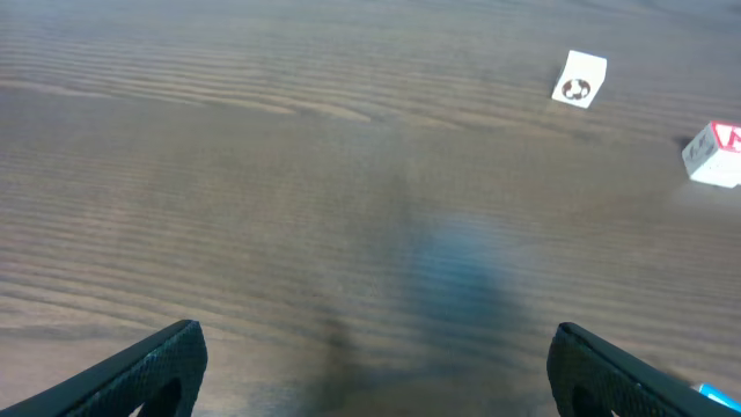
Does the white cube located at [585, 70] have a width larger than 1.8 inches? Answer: nope
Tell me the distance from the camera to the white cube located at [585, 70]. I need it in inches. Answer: Close to 11.7 inches.
